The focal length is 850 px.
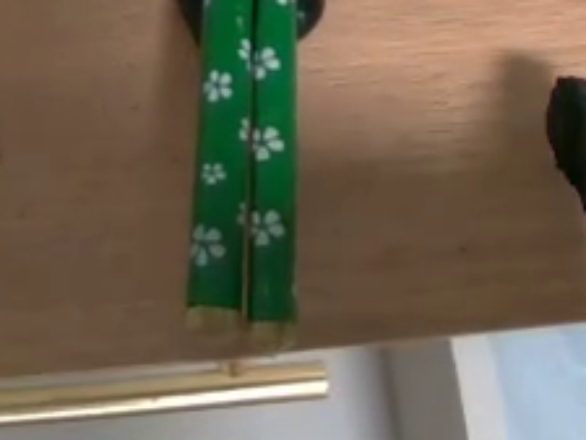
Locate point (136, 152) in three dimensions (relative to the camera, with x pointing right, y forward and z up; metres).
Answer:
(-0.026, 0.139, 0.011)

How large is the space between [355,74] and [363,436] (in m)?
0.441

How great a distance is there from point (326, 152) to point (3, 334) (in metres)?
0.059

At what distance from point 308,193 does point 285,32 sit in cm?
2.6

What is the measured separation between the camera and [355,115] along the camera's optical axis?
0.476ft

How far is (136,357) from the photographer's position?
0.434 ft

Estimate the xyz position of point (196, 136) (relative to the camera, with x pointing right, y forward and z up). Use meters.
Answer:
(-0.016, 0.140, 0.014)

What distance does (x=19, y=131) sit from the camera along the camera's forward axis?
0.136m

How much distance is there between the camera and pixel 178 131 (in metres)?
0.140

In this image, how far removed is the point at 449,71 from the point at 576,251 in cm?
3.5

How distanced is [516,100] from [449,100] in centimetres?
1.1

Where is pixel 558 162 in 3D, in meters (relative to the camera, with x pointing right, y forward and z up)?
(0.042, 0.145, 0.010)

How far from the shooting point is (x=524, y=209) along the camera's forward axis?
0.146m

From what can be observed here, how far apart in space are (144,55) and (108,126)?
14 millimetres

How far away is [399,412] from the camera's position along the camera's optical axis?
0.554m

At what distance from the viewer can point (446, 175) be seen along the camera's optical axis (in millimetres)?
146

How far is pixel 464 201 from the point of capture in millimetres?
145

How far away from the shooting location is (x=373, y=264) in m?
0.141
